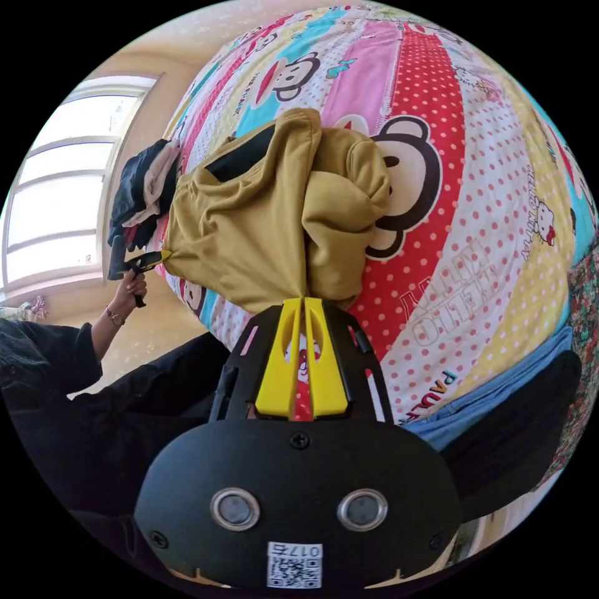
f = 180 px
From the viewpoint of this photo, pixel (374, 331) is 0.188 m away.
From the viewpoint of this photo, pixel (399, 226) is 0.155 m away.
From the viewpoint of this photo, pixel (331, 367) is 0.074 m away.
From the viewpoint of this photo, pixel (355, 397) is 0.062 m away.
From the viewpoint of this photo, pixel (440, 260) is 0.139 m away.
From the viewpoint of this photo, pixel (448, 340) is 0.145 m away.
